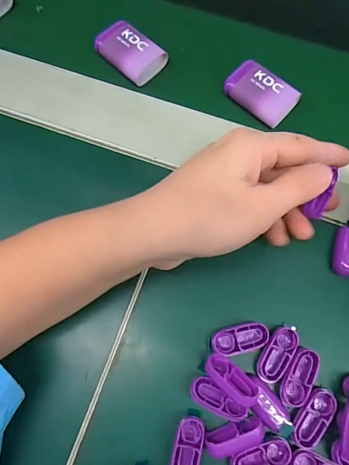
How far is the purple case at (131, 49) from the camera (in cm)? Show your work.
Opposite edges: (103, 30), (158, 74)
Real size ≈ 5.5 cm
Size in the image = √((158 - 103)² + (74 - 30)²) = 70 px
Focal length ≈ 370 px
Distance = focal length · real size / size in the image = 370 · 5.5 / 70 = 29.1 cm
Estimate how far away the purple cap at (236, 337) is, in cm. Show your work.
Opposite edges: (210, 346), (269, 331)
Real size ≈ 3.6 cm
Size in the image = √((269 - 210)² + (346 - 331)²) = 61 px
Distance = focal length · real size / size in the image = 370 · 3.6 / 61 = 21.8 cm
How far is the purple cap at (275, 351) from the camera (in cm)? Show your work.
Opposite edges: (293, 326), (263, 381)
Real size ≈ 3.7 cm
Size in the image = √((293 - 263)² + (381 - 326)²) = 63 px
Distance = focal length · real size / size in the image = 370 · 3.7 / 63 = 21.7 cm
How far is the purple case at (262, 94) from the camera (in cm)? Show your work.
Opposite edges: (232, 71), (289, 113)
Real size ≈ 5.3 cm
Size in the image = √((289 - 232)² + (113 - 71)²) = 71 px
Distance = focal length · real size / size in the image = 370 · 5.3 / 71 = 27.6 cm
